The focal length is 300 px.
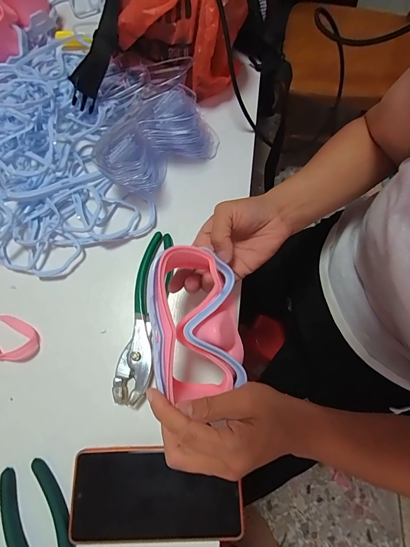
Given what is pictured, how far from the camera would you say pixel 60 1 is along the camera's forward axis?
55.8 cm

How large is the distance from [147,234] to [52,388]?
0.211 meters

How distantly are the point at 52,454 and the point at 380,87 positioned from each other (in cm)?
119.2

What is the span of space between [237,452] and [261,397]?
0.047 metres

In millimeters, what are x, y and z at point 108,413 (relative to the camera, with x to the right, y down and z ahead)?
(-104, 151, 326)

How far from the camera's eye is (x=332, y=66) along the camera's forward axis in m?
0.941

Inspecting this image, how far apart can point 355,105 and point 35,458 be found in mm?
1188

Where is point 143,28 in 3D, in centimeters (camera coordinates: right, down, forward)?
(-8.0, -31.7, 39.1)

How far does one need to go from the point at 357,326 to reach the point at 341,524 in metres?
0.898

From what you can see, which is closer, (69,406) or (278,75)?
(69,406)

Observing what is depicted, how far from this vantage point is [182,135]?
39.4 cm

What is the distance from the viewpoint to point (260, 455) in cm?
22.1

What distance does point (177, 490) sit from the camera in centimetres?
29.5

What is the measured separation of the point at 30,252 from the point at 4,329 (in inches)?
3.94

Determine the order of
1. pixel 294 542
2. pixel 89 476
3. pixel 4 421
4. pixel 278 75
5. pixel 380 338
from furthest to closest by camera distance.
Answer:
pixel 294 542 → pixel 278 75 → pixel 380 338 → pixel 4 421 → pixel 89 476

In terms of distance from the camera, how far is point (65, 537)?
28.4 centimetres

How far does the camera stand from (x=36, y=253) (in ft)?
1.252

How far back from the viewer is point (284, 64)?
1.544 ft

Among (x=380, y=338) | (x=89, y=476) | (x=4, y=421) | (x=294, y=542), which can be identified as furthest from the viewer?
(x=294, y=542)

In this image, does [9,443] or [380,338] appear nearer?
[9,443]

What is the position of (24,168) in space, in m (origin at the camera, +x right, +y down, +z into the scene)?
(-0.258, -0.150, 0.432)

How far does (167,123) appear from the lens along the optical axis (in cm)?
37.7
